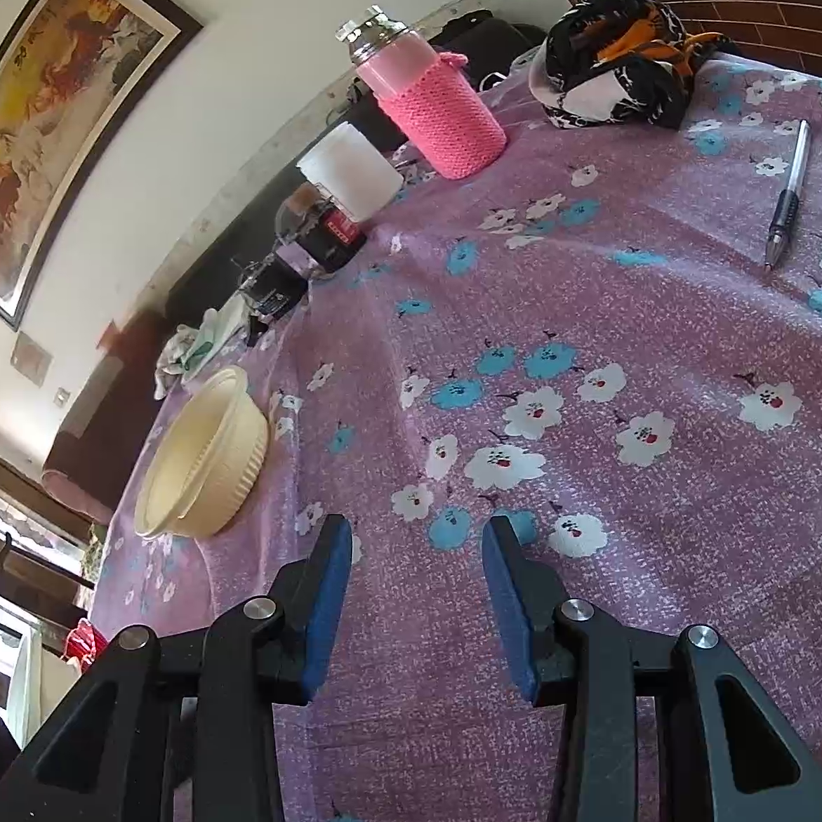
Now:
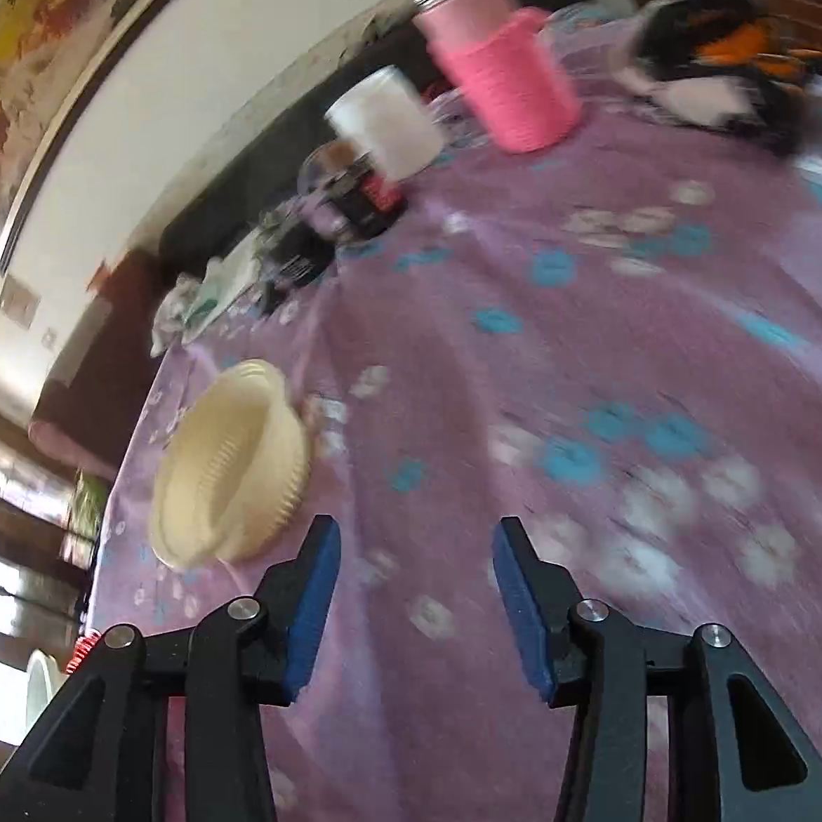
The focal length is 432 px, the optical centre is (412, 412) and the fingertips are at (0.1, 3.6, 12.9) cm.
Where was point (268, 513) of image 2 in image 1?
[228, 486]
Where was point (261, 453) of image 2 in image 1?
[222, 429]
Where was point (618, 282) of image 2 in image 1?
[511, 255]
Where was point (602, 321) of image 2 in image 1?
[497, 287]
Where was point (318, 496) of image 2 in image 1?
[272, 470]
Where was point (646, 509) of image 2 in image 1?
[519, 419]
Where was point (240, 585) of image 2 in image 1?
[207, 560]
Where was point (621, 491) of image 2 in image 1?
[499, 409]
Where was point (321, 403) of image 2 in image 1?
[280, 397]
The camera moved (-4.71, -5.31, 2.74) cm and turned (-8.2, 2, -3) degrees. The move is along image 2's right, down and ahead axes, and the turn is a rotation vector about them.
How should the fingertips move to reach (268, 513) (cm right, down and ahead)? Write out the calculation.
In image 1: (228, 486)
Lens distortion: small
Without the rotation = (228, 486) rotated by (8.2, -2, 3) degrees = (210, 414)
Parallax in y = 414 − 513 = -99 px
Pixels from centre = 414 − 412 = 2 px
Depth = (focal length × move down − pixels from centre × move ahead) ÷ parallax = (432 × (-5.31) − 2 × 2.74) ÷ (-99) = (-2293.92 − 5.48) ÷ (-99) = -2299.4 ÷ (-99) = 23.2 cm
Right of the camera ≈ -8.2 cm
Down from the camera ≈ 5.7 cm
Offset = (right, down, depth) − fingertips = (-8.2, 5.7, 23.2) − (0.1, 3.6, 12.9) = (-8.3, 2.1, 10.3) cm
Would the fingertips close on that exact spot? no
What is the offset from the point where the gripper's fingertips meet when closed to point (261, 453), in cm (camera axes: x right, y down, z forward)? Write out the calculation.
In image 1: (222, 429)
Lens distortion: small
Without the rotation = (222, 429) rotated by (8.2, -2, 3) degrees = (203, 356)
Parallax in y = 356 − 453 = -97 px
Pixels from centre = 356 − 412 = -56 px
Depth = (focal length × move down − pixels from centre × move ahead) ÷ parallax = (432 × (-5.31) − (-56) × 2.74) ÷ (-97) = (-2293.92 − (-153.44)) ÷ (-97) = -2140.48 ÷ (-97) = 22.1 cm
Right of the camera ≈ -8.1 cm
Down from the camera ≈ 2.2 cm
Offset = (right, down, depth) − fingertips = (-8.1, 2.2, 22.1) − (0.1, 3.6, 12.9) = (-8.2, -1.4, 9.2) cm
Would the fingertips close on that exact spot? no
